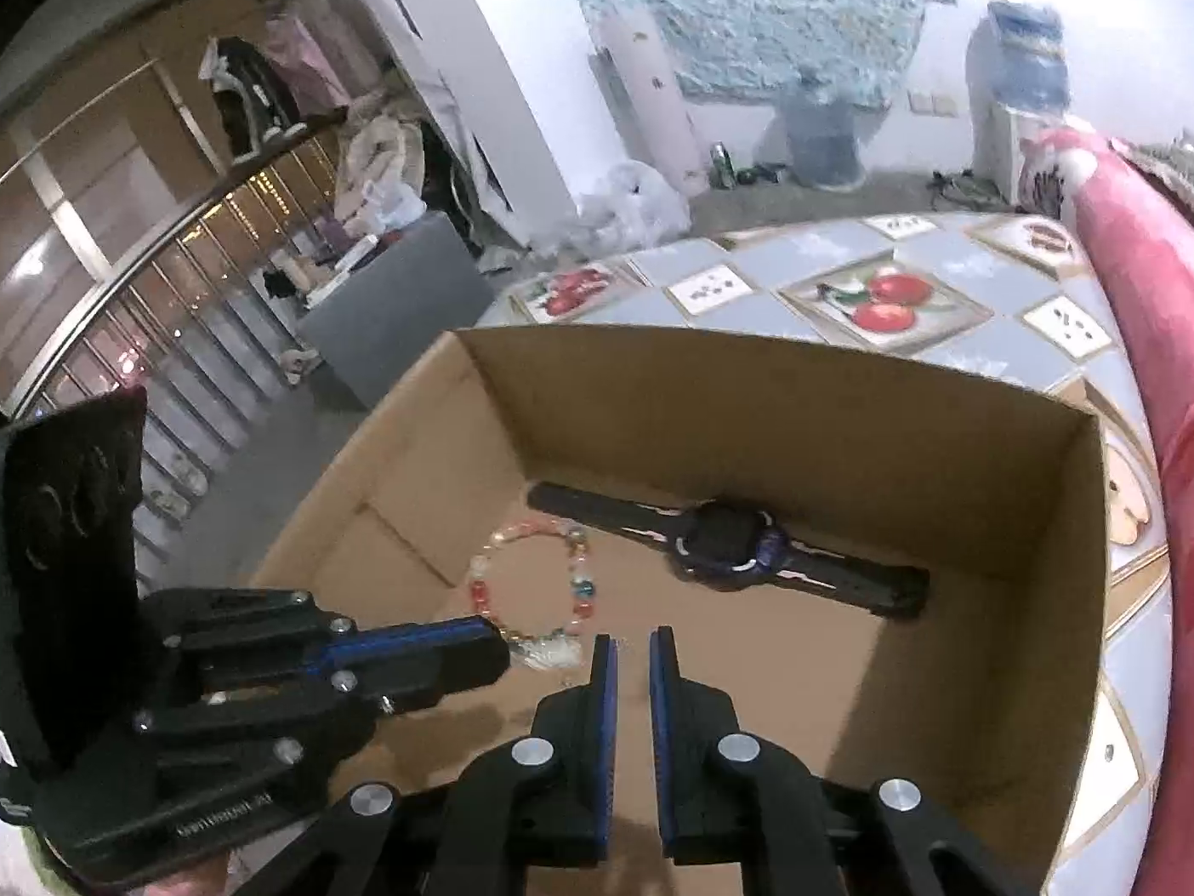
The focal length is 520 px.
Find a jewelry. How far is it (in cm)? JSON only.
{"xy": [555, 649], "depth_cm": 26.5}
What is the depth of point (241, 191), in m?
1.57
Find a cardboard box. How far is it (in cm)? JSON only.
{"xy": [975, 480], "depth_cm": 16.6}
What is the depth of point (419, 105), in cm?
137.3
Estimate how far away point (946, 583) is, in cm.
21.0
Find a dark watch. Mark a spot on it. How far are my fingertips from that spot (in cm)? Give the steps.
Where the fingertips would meet: at (631, 667), depth ≈ 12.9 cm
Dark watch: at (730, 545), depth ≈ 25.1 cm
Ahead = object depth - fingertip depth = 25.1 - 12.9 = 12.2 cm
Right of the fingertips ≈ 4.9 cm
Down from the fingertips ≈ -2.5 cm
Straight-line distance = √(ahead² + right² + down²) = √(12.2² + 4.9² + (-2.5)²) = 13.4 cm
